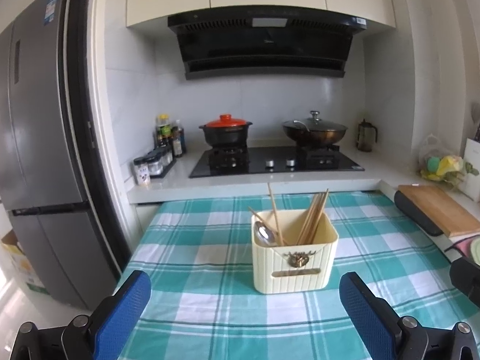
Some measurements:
Prompt: will need to grip the red-lidded pot at column 228, row 131, how wide is it
Answer in meters.
Response: approximately 0.201 m

Prompt: Which is farther away in this picture, the cream ribbed utensil box at column 285, row 269 or the red-lidded pot at column 228, row 131?
Response: the red-lidded pot

Prompt: Is it the green-and-white checked cloth at column 210, row 343 or the black hob at column 218, row 162 that's farther from the camera?
Response: the black hob

